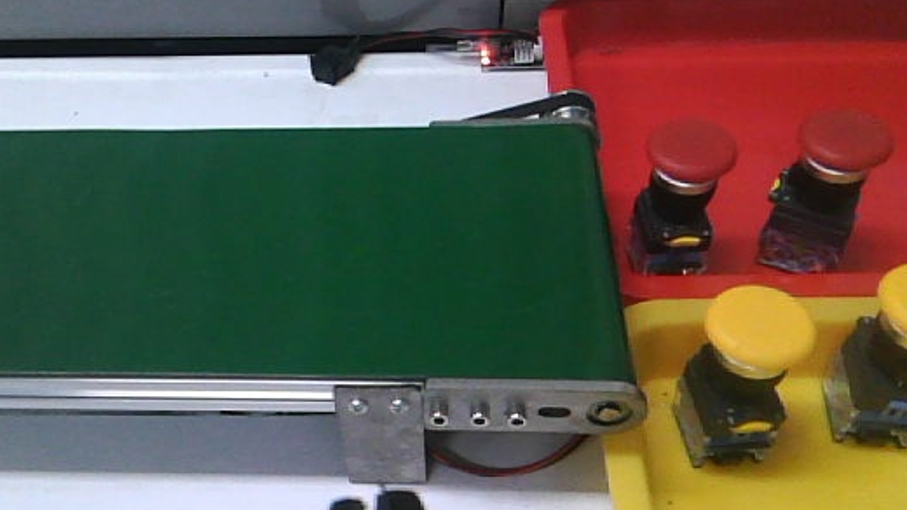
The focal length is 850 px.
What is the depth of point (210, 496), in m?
0.370
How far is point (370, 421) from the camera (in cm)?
32.8
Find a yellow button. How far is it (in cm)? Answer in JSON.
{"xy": [763, 330], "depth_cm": 30.5}
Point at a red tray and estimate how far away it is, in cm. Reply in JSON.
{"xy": [766, 55], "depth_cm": 53.7}
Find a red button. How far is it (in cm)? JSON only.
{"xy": [693, 151], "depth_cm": 37.1}
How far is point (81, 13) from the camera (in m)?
0.578
